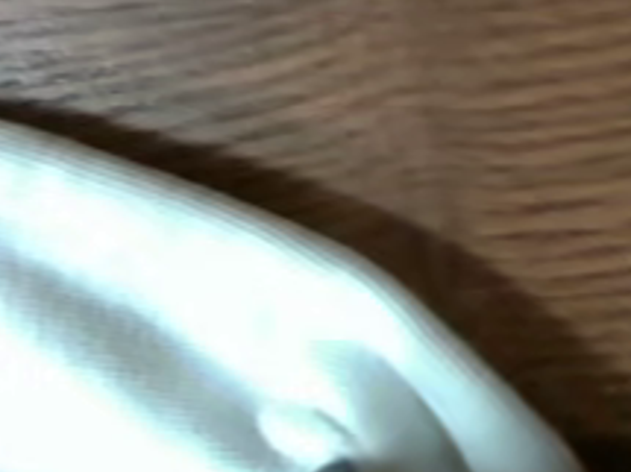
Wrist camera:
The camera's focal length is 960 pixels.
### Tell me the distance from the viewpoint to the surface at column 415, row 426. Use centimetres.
9.3 cm.

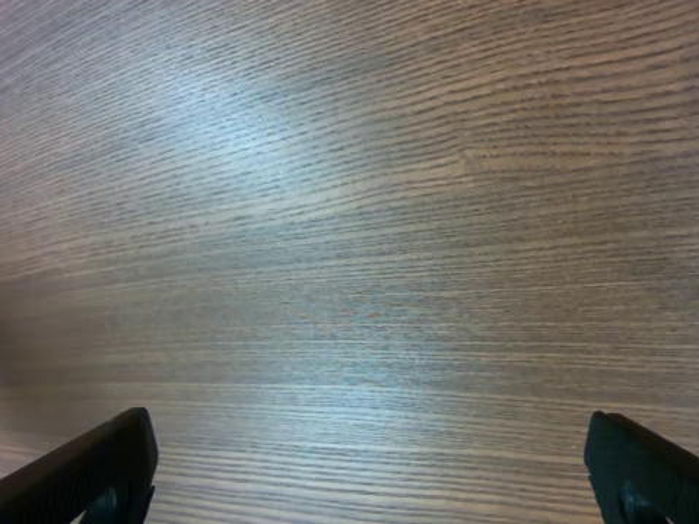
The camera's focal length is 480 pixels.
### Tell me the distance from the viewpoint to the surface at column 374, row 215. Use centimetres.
19.7 cm.

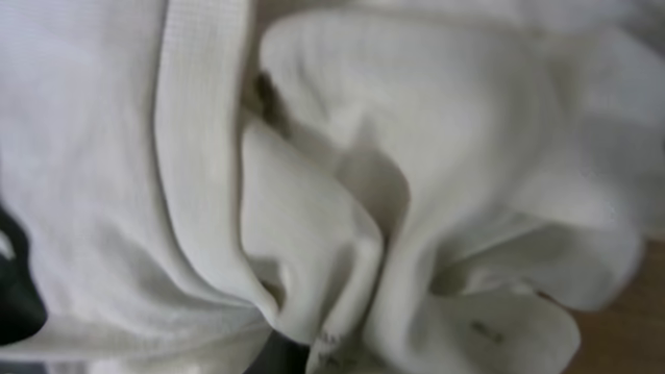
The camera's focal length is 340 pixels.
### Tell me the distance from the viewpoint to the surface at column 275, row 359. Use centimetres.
5.9 cm.

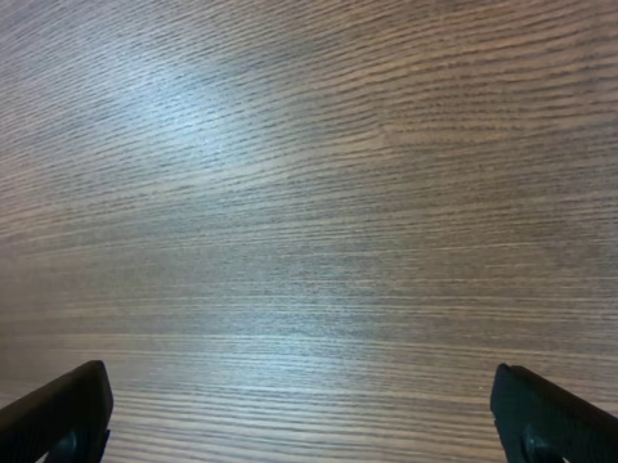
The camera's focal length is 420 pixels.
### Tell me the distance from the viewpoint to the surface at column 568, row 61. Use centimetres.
14.4 cm.

